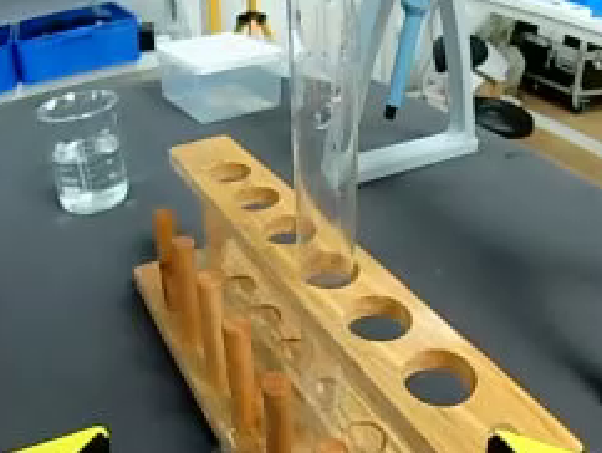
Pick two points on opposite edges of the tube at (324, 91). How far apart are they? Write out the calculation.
True span ≈ 2.1 cm
Edges: (293, 93), (365, 90)
Span in the image = √((365 - 293)² + (93 - 90)²) = 72 px
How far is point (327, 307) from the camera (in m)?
0.172
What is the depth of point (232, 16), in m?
2.222
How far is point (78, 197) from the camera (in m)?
0.378
